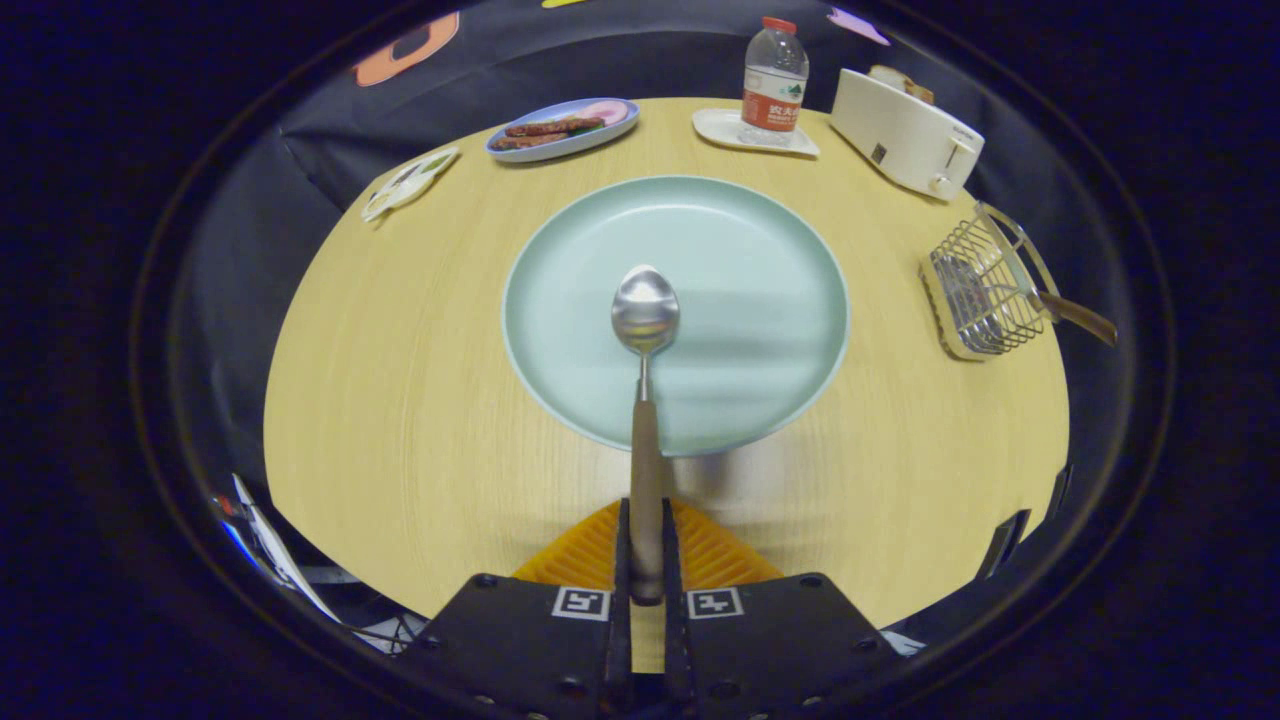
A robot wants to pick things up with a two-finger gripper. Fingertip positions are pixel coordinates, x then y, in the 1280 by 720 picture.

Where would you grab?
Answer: [[600, 326], [687, 297]]

